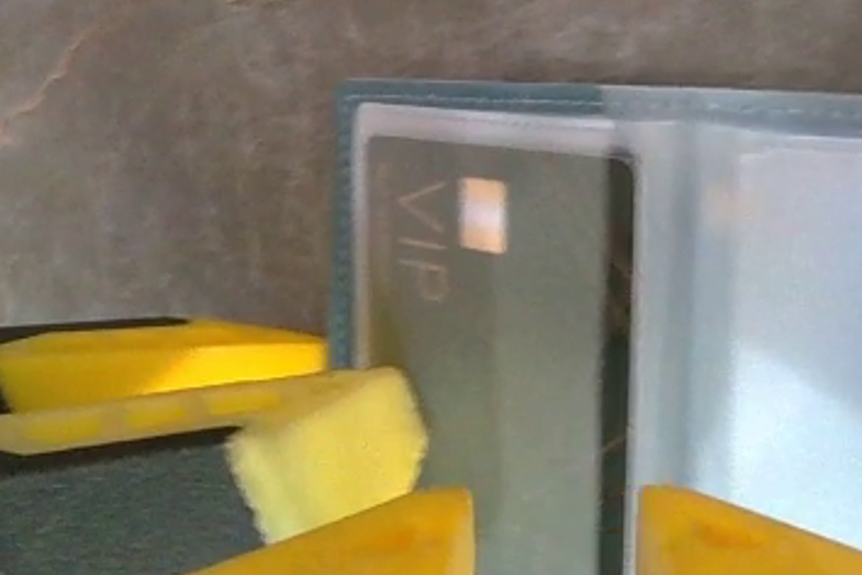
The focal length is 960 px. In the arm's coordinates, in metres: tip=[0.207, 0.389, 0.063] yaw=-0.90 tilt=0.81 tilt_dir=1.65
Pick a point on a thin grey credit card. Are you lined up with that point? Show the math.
Thin grey credit card: pixel (500, 244)
Where the gripper would land if it went straight down: (761, 437)
Gap right in the picture ≈ -0.042 m
Gap up in the picture ≈ 0.022 m
Picture right, in the arm's axes = (cos(yaw), sin(yaw)) = (cos(-0.90), sin(-0.90)) = (0.622, -0.783)
Picture up, in the arm's axes = (-sin(yaw), cos(yaw)) = (0.783, 0.622)
Move = gap right × picture right + gap up × picture up = -0.042 × (0.622, -0.783) + 0.022 × (0.783, 0.622) = (-0.009, 0.047) m
New position = tip + move = (0.207, 0.389) + (-0.009, 0.047) = (0.198, 0.436) m
Distance to move = √((-0.009)² + 0.047²) = 0.048 m
Lined up (within 0.02 m)? 0.048 ≥ 0.02, so no
